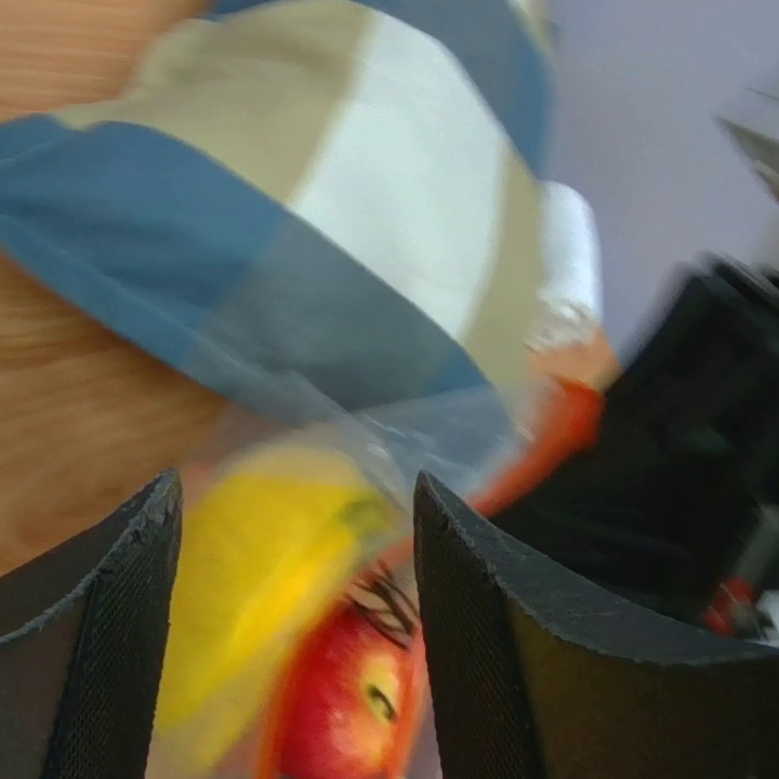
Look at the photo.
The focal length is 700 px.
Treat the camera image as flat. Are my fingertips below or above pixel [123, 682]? In the camera image, the fingertips are above pixel [123, 682].
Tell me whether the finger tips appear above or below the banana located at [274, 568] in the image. The finger tips appear above the banana located at [274, 568] in the image.
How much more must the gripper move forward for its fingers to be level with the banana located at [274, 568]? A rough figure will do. 3 centimetres ahead.
